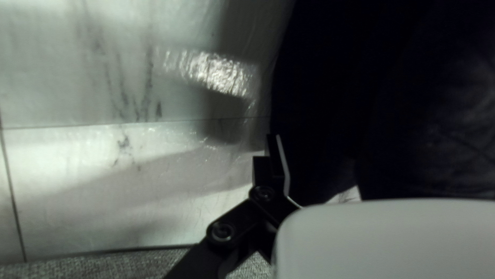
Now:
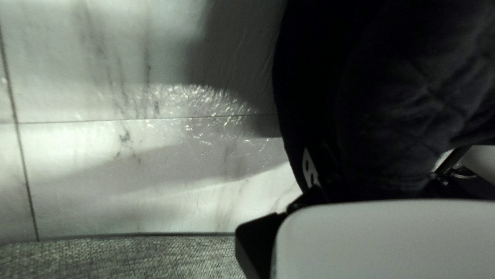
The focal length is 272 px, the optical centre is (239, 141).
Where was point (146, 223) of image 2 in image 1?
[146, 237]
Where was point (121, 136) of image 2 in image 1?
[119, 142]
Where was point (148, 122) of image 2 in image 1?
[149, 126]
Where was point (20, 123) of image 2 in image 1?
[5, 129]
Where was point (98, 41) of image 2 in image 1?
[95, 34]
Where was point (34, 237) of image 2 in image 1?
[20, 257]
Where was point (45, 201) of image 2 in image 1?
[33, 217]
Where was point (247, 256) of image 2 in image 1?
moved
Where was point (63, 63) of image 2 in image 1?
[55, 59]
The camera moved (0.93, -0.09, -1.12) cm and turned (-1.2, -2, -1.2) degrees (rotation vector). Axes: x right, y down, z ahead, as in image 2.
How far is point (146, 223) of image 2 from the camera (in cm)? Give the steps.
Same point in image 1: (146, 237)
Lens distortion: small
Corrected for the turn = (146, 237) rotated by (1.2, 2, 1.2) degrees = (155, 228)
Parallax in x = 155 - 146 = 9 px, too small to triangulate
Depth ≈ 18.4 cm
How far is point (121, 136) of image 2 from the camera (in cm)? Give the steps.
Same point in image 1: (119, 142)
Lens distortion: small
Corrected for the turn = (119, 142) rotated by (1.2, 2, 1.2) degrees = (130, 134)
Parallax in x = 130 - 121 = 9 px, too small to triangulate
Depth ≈ 13.4 cm
